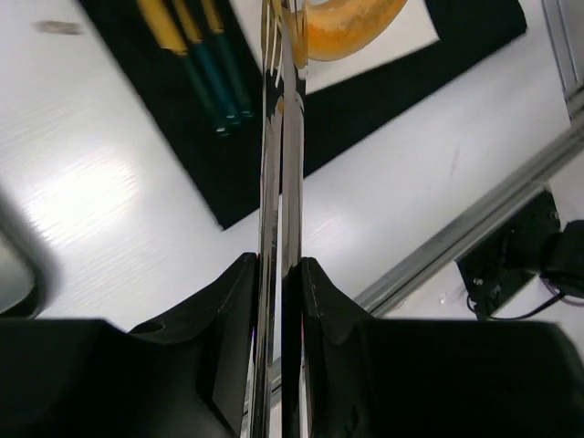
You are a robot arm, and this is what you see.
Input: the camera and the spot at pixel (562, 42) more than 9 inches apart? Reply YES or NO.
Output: YES
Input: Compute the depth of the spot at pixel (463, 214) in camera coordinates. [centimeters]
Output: 48.9 centimeters, roughly.
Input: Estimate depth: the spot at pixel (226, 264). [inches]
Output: Close to 14.7 inches.
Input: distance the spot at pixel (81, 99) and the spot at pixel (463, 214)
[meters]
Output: Roughly 0.464 meters in a straight line.
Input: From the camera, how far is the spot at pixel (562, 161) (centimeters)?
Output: The spot at pixel (562, 161) sits about 54.8 centimeters away.
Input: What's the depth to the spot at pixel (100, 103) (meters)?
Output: The depth is 0.311 meters.
